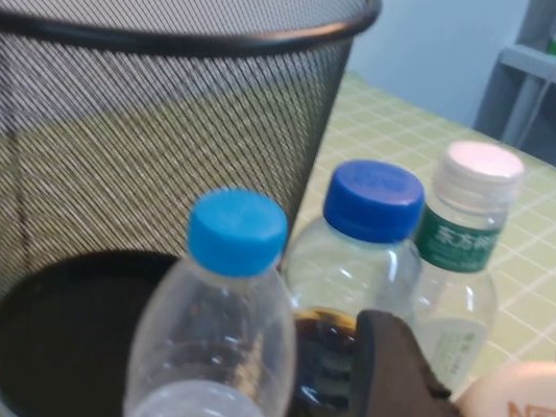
Of the short bottle at column 213, row 364 or the cap at column 375, row 199, which one would someone be wrong to call the one on the left in this photo?
The cap
For an arm entering from the left edge of the camera's view, which of the short bottle at column 213, row 364 or the cap at column 375, row 199 is first in line?
The short bottle
